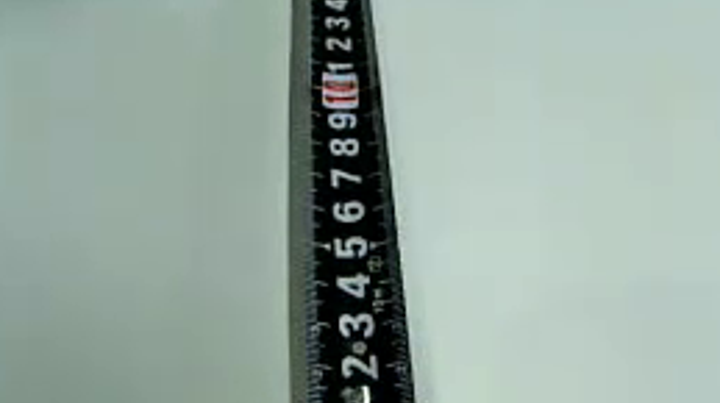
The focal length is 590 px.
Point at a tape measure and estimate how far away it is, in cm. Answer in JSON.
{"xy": [357, 334], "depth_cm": 12.4}
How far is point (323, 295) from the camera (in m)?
0.131
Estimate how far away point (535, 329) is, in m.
0.140
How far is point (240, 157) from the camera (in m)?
0.166
